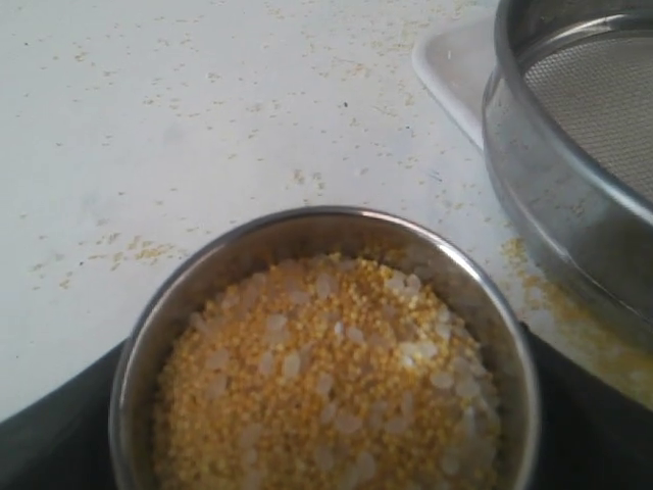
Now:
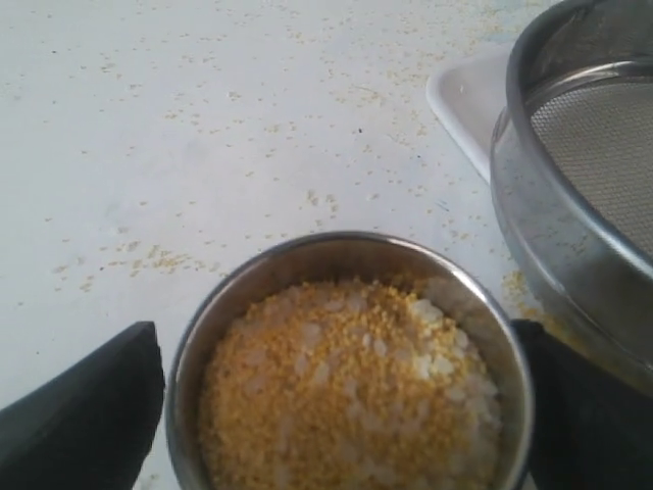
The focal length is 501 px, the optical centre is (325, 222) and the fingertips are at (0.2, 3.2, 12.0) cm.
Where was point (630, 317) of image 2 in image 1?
[638, 278]
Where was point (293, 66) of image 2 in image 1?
[273, 43]
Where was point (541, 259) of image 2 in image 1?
[541, 224]
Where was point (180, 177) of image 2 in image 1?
[159, 164]
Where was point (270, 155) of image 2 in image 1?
[253, 136]
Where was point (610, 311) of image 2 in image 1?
[617, 273]
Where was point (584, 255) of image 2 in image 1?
[584, 217]
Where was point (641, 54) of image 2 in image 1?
[632, 7]
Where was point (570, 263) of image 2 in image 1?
[571, 226]
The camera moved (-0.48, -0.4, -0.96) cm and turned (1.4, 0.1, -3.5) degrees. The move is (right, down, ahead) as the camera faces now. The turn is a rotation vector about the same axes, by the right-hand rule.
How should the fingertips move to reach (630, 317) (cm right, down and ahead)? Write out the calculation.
In image 1: (638, 278)
Lens distortion: small
With the camera's turn undone = (638, 278) rotated by (-1.4, -0.1, 3.5) degrees = (633, 309)
Parallax in y = 309 − 317 = -8 px, too small to triangulate
Depth by eye ≈ 13.7 cm
Right of the camera = (x − centre x) × depth / focal length = (630 − 325) × 13.7 / 501 = 8.3 cm
Down from the camera = (y − centre y) × depth / focal length = (317 − 222) × 13.7 / 501 = 2.6 cm
Offset = (right, down, depth) − fingertips = (8.3, 2.6, 13.7) − (0.2, 3.2, 12.0) = (8.1, -0.6, 1.7) cm
Would closing now pinch that exact spot? no
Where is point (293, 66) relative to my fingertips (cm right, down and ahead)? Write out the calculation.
In image 1: (273, 43)
Lens distortion: small
With the camera's turn undone = (273, 43) rotated by (-1.4, -0.1, 3.5) degrees = (283, 54)
Parallax in y = 54 − 66 = -12 px
Pixels from centre = 54 − 222 = -168 px
Depth = (focal length × move down − pixels from centre × move ahead) / parallax = (501 × (-0.4) − (-168) × (-0.96)) / (-12) = (-200.4 − 161.28) / (-12) = -361.68 / (-12) = 30.1 cm
Right of the camera = (x − centre x) × depth / focal length = (293 − 325) × 30.1 / 501 = -1.9 cm
Down from the camera = (y − centre y) × depth / focal length = (66 − 222) × 30.1 / 501 = -9.4 cm
Offset = (right, down, depth) − fingertips = (-1.9, -9.4, 30.1) − (0.2, 3.2, 12.0) = (-2.1, -12.6, 18.1) cm
Would closing now pinch that exact spot? no
